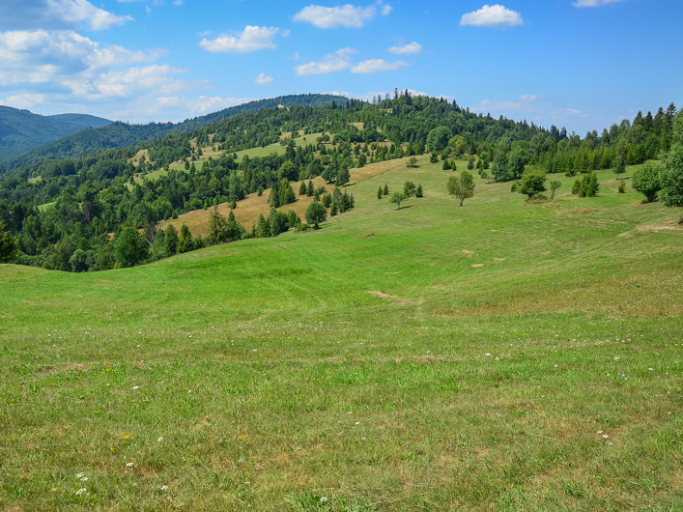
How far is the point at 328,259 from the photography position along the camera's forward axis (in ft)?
243

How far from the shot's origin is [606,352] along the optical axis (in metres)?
17.2

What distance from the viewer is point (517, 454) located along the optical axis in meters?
8.91

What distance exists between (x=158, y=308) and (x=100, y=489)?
3373cm

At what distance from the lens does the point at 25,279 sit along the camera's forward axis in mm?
49089

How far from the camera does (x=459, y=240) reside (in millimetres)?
78325

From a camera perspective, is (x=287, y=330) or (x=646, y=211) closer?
(x=287, y=330)

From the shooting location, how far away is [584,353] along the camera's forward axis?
17174 millimetres

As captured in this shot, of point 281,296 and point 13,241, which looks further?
point 13,241

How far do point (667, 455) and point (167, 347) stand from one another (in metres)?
20.3

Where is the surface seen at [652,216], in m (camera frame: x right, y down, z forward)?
(53.41, -6.70, 69.17)

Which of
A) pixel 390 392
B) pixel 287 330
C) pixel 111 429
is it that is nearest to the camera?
pixel 111 429

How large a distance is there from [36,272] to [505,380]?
62075mm

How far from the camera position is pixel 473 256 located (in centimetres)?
6623

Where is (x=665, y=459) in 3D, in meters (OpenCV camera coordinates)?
(6.68, 4.20, 8.32)

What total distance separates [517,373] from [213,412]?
35.2 feet

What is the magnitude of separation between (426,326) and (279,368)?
1383cm

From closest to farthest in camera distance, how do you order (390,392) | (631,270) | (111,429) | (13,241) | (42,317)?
1. (111,429)
2. (390,392)
3. (42,317)
4. (631,270)
5. (13,241)

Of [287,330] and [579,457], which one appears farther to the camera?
[287,330]

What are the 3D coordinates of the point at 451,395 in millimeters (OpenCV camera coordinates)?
(3493, 4442, 12640)

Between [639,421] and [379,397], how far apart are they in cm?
680

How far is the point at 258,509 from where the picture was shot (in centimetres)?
736

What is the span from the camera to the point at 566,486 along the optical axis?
25.1 feet
